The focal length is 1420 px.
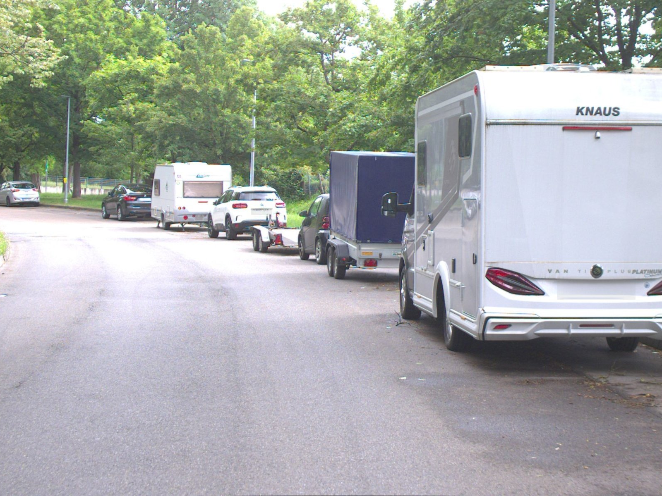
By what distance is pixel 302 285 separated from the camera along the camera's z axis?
24077mm

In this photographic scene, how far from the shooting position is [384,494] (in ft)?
24.7

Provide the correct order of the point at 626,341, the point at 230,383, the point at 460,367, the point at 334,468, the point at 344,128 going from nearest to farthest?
the point at 334,468
the point at 230,383
the point at 460,367
the point at 626,341
the point at 344,128

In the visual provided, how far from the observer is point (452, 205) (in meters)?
15.1

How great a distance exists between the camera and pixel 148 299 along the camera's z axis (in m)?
21.5

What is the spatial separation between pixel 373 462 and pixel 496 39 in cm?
1654

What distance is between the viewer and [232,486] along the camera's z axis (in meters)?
7.75

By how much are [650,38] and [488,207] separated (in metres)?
14.0

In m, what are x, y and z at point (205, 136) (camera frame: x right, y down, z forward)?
(-5.55, -4.89, 62.51)

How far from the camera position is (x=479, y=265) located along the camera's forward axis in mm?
13293

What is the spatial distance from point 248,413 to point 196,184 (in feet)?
137

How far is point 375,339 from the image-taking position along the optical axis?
51.7ft

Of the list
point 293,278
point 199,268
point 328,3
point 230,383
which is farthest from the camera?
point 328,3

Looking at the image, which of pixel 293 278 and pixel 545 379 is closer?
pixel 545 379

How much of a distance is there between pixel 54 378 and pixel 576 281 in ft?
15.5

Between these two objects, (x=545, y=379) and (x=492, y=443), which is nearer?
(x=492, y=443)

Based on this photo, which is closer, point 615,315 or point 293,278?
point 615,315

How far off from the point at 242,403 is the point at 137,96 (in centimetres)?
5650

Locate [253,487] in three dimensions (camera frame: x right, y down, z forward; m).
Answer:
(-0.42, 1.29, 7.71)

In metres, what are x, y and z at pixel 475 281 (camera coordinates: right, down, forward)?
(1.39, 0.32, 13.66)

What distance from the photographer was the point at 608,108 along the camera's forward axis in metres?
12.8

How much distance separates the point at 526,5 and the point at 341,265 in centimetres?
627

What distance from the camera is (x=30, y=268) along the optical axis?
2954 cm
